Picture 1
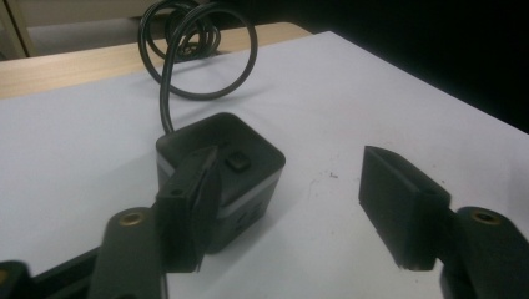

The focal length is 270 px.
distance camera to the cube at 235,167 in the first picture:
14.8 cm
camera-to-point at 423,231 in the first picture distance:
7.2 cm
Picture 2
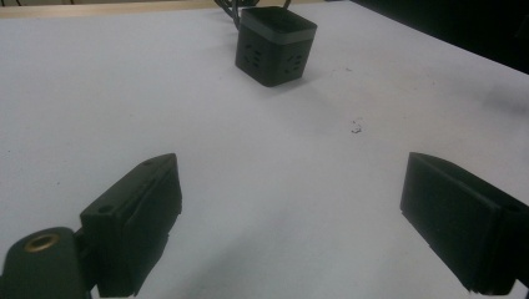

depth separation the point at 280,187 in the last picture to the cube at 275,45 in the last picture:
6.2 cm
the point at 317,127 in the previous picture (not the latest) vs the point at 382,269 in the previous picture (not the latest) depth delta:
10.4 cm
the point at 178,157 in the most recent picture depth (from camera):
18.6 cm
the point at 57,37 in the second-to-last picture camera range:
133.9 cm
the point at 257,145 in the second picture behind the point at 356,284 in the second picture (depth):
6.4 cm
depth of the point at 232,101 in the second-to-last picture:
29.3 cm
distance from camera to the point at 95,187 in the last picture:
15.7 cm
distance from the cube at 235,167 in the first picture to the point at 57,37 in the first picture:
166.9 cm
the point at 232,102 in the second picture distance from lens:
24.4 cm
